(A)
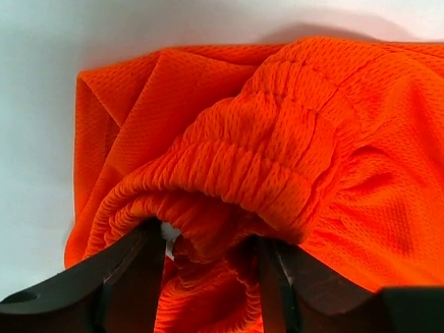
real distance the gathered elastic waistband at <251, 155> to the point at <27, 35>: 7.7 cm
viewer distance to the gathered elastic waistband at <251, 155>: 12.4 cm
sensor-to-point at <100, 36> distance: 12.3 cm
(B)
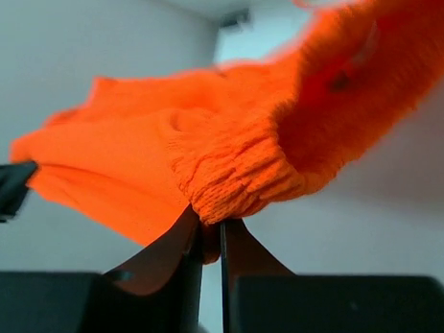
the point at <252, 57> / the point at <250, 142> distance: 67.7 cm
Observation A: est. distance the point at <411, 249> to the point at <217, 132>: 10.1 cm
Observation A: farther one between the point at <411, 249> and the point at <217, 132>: the point at <411, 249>
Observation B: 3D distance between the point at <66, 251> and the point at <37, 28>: 48.2 cm
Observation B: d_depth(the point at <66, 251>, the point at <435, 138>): 42.1 cm
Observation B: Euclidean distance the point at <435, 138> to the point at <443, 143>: 1.1 cm
